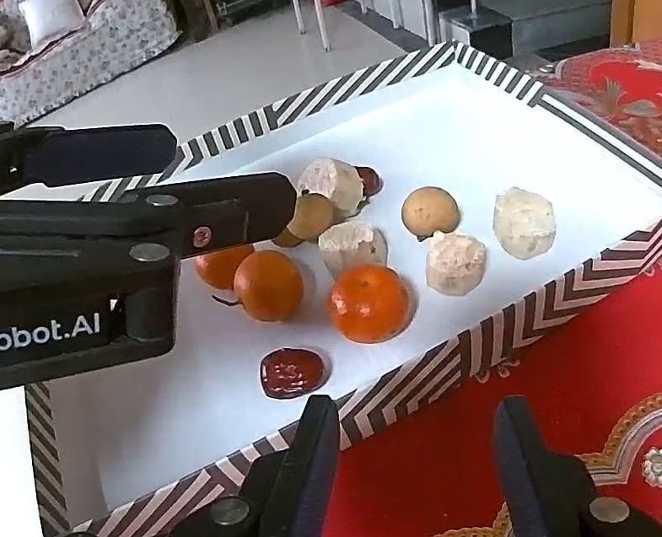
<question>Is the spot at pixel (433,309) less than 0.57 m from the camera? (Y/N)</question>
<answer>Y</answer>
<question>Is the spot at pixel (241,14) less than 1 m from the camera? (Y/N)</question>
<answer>N</answer>
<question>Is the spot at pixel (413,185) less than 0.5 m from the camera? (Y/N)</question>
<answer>Y</answer>
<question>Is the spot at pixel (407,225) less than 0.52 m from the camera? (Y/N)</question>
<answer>Y</answer>
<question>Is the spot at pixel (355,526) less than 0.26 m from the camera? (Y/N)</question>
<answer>Y</answer>
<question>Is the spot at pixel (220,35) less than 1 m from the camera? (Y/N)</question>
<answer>N</answer>
